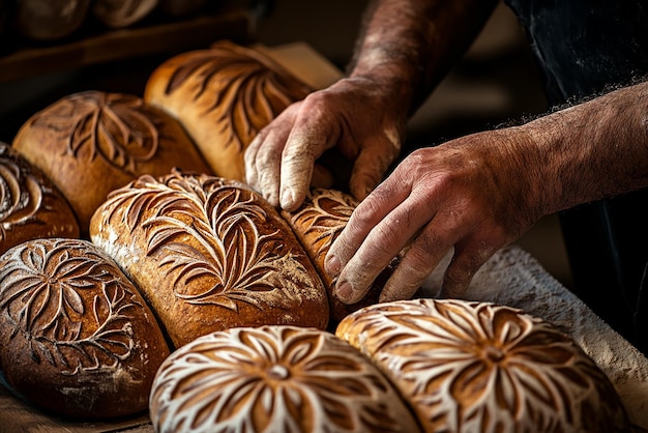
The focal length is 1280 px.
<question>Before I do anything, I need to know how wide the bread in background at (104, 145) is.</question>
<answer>Approximately 6.3 in</answer>
